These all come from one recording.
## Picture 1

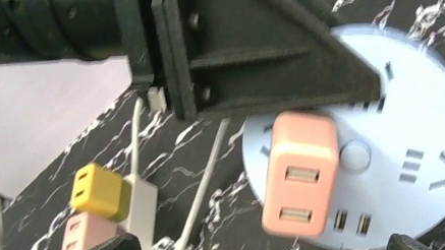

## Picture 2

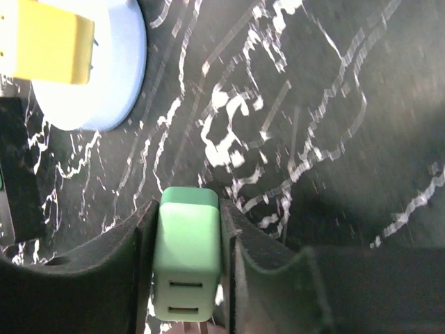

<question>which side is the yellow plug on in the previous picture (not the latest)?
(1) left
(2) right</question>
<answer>1</answer>
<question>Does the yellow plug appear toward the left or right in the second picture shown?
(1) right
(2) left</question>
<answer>2</answer>
